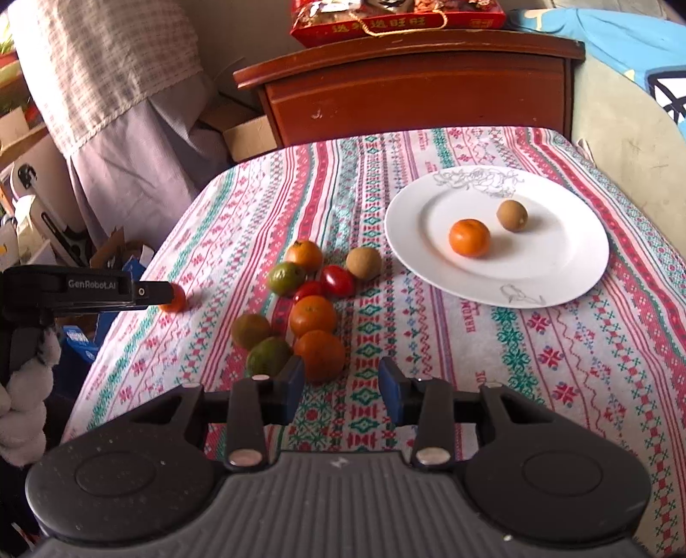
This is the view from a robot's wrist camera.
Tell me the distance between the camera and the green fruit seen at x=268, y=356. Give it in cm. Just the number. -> 19.7
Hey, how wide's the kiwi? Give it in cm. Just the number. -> 3.0
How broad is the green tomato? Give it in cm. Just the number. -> 3.2
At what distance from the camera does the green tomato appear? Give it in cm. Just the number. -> 25.1
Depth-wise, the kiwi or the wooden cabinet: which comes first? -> kiwi
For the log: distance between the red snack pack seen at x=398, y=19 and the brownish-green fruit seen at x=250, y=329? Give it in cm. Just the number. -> 60.0
